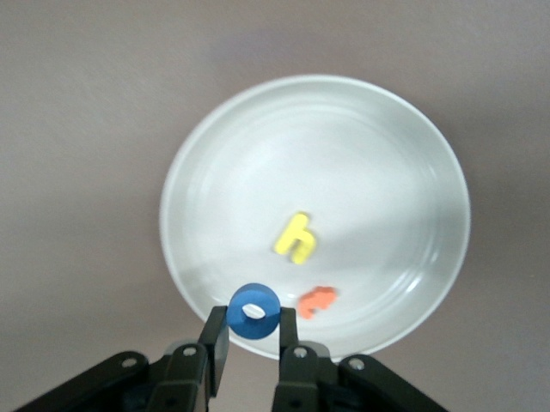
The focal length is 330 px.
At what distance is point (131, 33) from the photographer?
21.0 cm

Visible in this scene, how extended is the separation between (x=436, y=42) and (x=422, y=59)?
0.041 feet

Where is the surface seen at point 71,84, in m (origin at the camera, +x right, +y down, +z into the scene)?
(-0.138, -0.082, 0.221)

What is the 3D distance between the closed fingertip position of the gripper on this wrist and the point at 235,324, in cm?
2.2

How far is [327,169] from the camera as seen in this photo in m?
0.22

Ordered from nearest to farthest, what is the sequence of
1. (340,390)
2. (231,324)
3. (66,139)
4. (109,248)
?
(340,390)
(231,324)
(66,139)
(109,248)

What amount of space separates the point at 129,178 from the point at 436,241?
0.22 metres

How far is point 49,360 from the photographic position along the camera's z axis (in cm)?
28.8

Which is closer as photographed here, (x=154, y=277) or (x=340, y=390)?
(x=340, y=390)

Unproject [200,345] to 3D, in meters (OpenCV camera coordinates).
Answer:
(-0.028, 0.051, 0.122)

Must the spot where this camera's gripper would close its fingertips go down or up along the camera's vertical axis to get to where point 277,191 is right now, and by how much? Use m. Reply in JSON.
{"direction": "up", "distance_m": 0.070}

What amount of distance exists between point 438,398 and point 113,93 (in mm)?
348

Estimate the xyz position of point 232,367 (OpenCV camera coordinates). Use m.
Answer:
(-0.038, 0.136, 0.281)

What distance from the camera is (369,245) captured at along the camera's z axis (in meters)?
0.24

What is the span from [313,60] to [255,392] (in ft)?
0.88

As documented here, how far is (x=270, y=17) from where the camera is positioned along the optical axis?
0.20 meters

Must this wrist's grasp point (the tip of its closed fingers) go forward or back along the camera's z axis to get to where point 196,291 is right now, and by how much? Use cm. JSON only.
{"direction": "forward", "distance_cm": 7.2}

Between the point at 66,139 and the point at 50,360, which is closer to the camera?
the point at 66,139

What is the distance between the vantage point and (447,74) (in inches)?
8.18

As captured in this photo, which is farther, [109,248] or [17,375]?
[17,375]

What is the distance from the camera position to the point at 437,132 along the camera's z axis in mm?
194

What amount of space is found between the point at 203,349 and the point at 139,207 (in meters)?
0.15

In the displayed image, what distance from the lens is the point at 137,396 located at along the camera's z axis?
0.10 meters

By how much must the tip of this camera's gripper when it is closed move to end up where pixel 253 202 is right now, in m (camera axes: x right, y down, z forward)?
(-0.006, -0.063, 0.067)

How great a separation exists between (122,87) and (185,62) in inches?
1.82

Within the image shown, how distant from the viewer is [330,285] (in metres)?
0.25

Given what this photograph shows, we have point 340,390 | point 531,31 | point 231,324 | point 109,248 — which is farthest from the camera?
point 109,248
